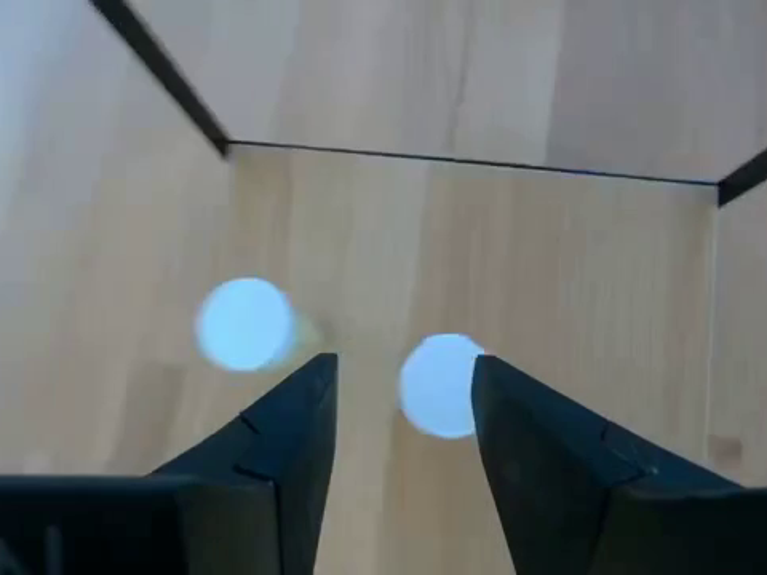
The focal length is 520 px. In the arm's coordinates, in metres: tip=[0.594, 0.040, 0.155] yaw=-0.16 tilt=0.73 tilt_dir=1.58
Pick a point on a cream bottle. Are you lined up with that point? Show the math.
Cream bottle: pixel (441, 384)
Going straight down, the gripper lands at: (416, 405)
Error right in the picture ≈ 0.006 m
Error up in the picture ≈ 0.005 m
Picture right, in the arm's axes = (cos(yaw), sin(yaw)) = (cos(-0.16), sin(-0.16)) = (0.987, -0.159)
Picture up, in the arm's axes = (-sin(yaw), cos(yaw)) = (0.159, 0.987)
Move = error right × picture right + error up × picture up = 0.006 × (0.987, -0.159) + 0.005 × (0.159, 0.987) = (0.007, 0.004) m
New position = tip + move = (0.594, 0.040) + (0.007, 0.004) = (0.601, 0.044) m
Distance to move = √(0.007² + 0.004²) = 0.008 m
Lined up (within 0.02 m)? 0.008 < 0.02, so yes
